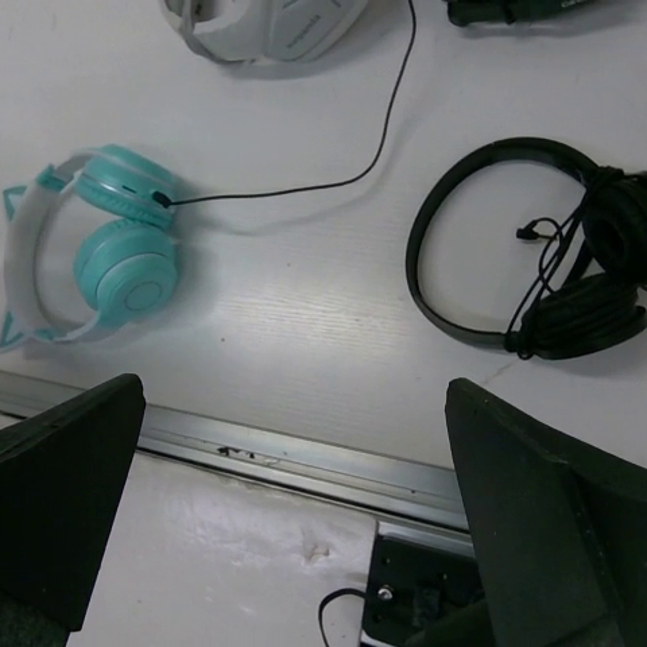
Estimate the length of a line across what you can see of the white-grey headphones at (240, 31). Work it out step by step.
Real size ~ 14.3 cm
Edge pixels: (175, 31), (347, 31)
Apparent size = 347 - 175 = 172 px
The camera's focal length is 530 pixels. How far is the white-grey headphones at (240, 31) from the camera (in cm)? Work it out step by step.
Distance from the camera = focal length * real size / apparent size = 530 * 14.3 / 172 = 44.1 cm
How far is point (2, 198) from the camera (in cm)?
56.2
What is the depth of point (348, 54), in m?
0.448
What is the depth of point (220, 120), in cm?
48.3
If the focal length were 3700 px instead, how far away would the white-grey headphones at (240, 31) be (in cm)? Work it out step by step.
Distance from the camera = focal length * real size / apparent size = 3700 * 14.3 / 172 = 307.6 cm
